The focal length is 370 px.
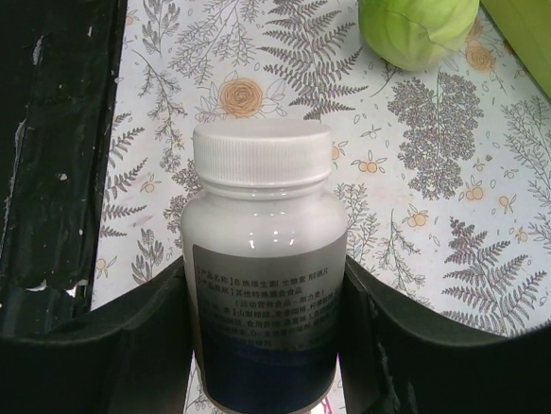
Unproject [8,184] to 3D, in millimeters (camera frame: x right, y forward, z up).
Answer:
(-226, 308, 19)

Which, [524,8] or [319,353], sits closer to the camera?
[319,353]

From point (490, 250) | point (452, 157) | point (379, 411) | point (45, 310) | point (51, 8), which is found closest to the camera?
point (379, 411)

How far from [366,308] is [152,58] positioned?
0.332 m

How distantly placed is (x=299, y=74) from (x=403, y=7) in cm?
10.5

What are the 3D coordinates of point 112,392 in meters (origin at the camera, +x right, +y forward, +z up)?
(-0.028, 0.063, -0.032)

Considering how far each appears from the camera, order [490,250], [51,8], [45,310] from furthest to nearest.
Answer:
[51,8] → [490,250] → [45,310]

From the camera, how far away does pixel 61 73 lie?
34.1 cm

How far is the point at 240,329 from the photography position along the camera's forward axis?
10.0 cm

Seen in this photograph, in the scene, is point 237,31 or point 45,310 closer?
point 45,310

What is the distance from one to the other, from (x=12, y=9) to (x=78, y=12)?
6.2 cm

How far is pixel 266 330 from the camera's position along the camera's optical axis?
99mm

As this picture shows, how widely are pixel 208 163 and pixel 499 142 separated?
0.338 meters

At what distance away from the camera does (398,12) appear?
28.4cm

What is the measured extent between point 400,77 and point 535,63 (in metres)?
0.122

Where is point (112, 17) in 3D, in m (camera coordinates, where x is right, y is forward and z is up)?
(-0.159, 0.361, 0.186)

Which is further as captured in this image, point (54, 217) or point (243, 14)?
point (243, 14)

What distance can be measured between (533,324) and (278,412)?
0.282 metres

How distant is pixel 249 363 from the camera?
0.104 m

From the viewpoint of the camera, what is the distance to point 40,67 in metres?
0.340

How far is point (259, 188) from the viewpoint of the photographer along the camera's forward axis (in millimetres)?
90

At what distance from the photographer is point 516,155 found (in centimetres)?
33.9

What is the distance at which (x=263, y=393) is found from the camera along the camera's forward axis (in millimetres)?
108
